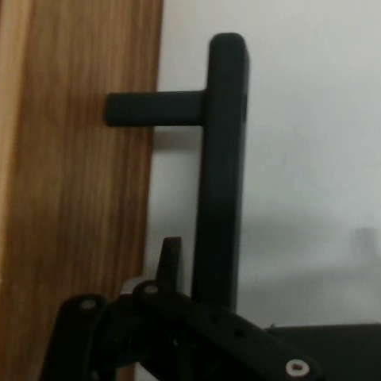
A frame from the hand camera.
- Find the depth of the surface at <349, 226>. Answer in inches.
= 8.5
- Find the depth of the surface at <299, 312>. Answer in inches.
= 8.5
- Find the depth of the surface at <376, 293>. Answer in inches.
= 8.2
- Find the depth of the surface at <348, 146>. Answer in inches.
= 8.8
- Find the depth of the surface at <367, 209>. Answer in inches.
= 8.5
